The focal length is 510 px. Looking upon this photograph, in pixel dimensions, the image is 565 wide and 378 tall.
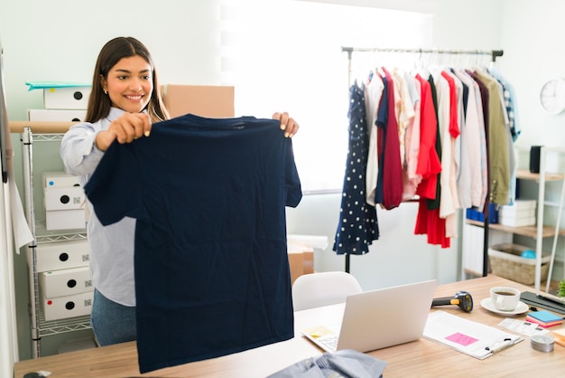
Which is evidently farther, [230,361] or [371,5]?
[371,5]

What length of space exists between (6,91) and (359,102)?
196cm

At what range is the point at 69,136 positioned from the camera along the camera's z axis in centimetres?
137

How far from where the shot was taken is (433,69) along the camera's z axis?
3.29 m

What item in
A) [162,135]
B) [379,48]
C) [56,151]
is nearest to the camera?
[162,135]

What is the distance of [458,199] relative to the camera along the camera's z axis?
3.20 m

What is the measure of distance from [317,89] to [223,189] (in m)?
2.37

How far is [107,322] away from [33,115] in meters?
1.36

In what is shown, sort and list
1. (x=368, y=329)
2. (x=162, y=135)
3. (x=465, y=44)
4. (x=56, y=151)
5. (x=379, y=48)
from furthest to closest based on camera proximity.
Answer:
(x=465, y=44) > (x=379, y=48) > (x=56, y=151) > (x=368, y=329) > (x=162, y=135)

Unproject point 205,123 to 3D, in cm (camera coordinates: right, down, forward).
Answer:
(-20, -17, 132)

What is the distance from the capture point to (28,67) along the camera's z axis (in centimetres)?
278

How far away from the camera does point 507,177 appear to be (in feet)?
10.7

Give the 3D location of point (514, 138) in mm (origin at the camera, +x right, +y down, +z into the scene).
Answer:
(1509, -325, 3342)

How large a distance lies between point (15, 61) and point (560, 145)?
3736 mm

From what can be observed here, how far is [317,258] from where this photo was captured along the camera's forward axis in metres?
3.72

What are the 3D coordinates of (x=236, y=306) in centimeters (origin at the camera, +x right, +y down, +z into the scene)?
(-12, 31, 136)

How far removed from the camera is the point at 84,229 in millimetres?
2609

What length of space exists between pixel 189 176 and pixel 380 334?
736 millimetres

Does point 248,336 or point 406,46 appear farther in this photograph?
point 406,46

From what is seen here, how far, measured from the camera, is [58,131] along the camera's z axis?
7.93ft

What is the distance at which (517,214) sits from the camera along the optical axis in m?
3.82

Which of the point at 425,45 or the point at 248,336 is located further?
the point at 425,45

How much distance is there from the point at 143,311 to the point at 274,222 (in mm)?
409
